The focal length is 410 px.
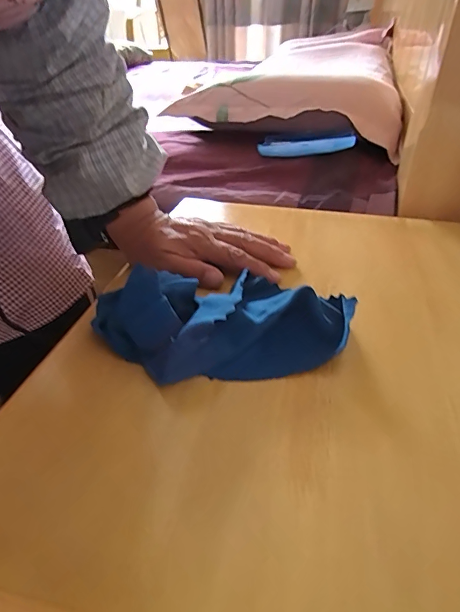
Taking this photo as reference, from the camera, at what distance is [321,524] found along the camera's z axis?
8.16 inches

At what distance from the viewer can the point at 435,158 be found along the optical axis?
1.691 feet

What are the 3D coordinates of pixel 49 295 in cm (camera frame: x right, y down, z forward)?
(-21.3, -1.2, 48.8)

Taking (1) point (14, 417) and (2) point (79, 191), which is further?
(2) point (79, 191)

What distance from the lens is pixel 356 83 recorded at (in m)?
0.745

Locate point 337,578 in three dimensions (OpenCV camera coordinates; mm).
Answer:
(50, 127, 187)

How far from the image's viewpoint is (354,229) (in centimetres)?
48.5

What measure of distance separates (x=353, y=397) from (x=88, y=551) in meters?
0.179

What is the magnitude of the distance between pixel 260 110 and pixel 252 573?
735 mm

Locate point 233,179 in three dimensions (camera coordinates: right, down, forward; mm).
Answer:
(5, -189, 629)

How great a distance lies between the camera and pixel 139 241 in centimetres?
38.8

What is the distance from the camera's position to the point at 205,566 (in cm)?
18.9

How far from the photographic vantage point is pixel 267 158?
67.4 cm

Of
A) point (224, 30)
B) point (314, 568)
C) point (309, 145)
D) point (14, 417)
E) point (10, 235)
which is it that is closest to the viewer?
point (314, 568)

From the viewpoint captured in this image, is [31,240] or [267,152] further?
[267,152]

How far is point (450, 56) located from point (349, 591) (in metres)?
0.512

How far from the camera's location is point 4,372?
567mm

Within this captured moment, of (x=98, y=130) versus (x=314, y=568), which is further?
(x=98, y=130)

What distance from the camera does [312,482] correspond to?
8.78 inches

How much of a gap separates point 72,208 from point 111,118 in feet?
0.272

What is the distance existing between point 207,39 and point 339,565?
275.5 cm

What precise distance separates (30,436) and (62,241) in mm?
303

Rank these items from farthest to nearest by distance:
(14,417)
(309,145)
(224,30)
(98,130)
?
(224,30) → (309,145) → (98,130) → (14,417)
